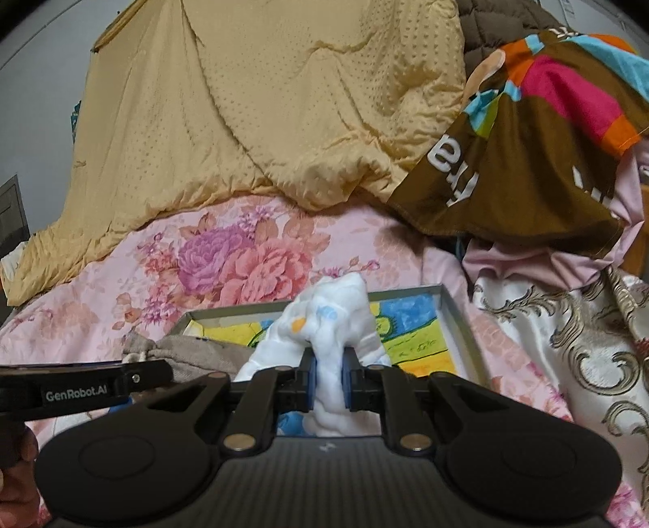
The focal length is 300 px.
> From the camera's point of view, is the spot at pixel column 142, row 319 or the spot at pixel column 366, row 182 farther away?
The spot at pixel column 366, row 182
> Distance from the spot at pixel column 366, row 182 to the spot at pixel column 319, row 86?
Around 378 mm
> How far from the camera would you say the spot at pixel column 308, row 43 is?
Around 634 mm
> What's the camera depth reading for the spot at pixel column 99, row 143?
Around 678 mm
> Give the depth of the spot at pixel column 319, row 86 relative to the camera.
Around 637 mm
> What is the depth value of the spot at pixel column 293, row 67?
Around 646 mm
